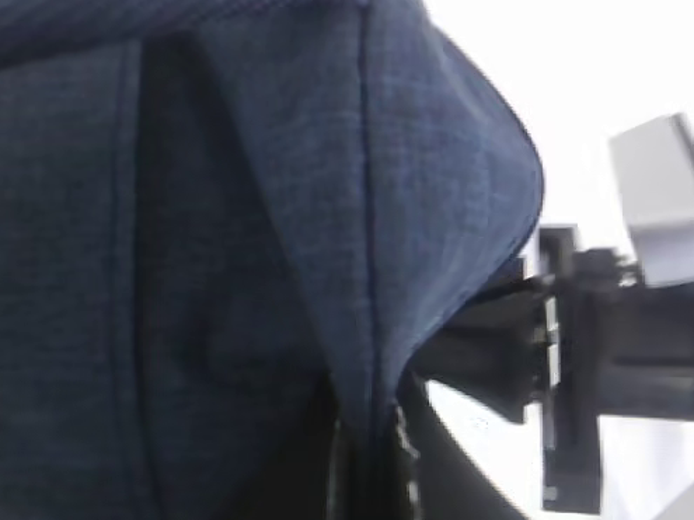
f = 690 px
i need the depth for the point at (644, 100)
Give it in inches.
It's roughly 26.4 inches from the lens.
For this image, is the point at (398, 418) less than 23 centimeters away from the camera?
Yes
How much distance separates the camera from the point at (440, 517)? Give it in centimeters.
Roughly 7.5 centimeters from the viewpoint.
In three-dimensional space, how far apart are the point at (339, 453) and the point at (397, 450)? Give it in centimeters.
Close to 0.7 centimeters.
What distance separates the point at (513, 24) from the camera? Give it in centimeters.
Somewhere near 52.7 centimeters.
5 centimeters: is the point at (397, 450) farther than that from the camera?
Yes
